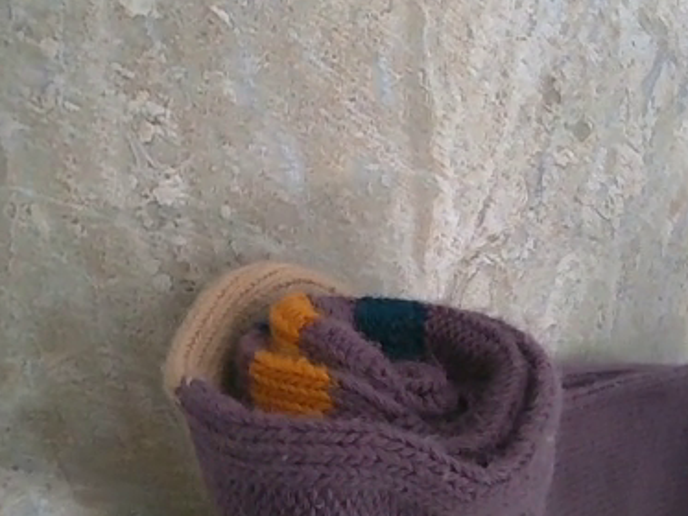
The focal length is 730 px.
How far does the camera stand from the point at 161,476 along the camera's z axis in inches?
3.87

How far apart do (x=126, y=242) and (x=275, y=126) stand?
0.030 meters

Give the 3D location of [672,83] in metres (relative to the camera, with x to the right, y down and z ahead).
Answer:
(0.082, -0.043, 0.188)

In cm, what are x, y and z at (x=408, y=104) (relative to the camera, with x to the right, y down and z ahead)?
(1.1, -2.6, 12.8)

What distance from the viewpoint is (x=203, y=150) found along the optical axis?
10.2 cm

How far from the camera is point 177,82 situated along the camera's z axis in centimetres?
9.9

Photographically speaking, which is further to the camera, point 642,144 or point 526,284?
point 642,144

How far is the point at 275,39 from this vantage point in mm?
110

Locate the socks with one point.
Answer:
(369, 408)

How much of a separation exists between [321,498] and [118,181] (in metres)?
0.049

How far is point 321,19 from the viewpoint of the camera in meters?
0.115

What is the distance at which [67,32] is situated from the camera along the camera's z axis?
9.0 centimetres

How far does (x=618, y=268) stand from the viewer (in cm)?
17.4

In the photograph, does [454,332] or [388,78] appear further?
[388,78]

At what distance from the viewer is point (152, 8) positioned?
97 millimetres

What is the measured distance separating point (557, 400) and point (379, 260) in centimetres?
4.1

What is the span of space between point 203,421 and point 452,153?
77mm

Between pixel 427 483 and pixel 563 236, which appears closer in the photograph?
pixel 427 483
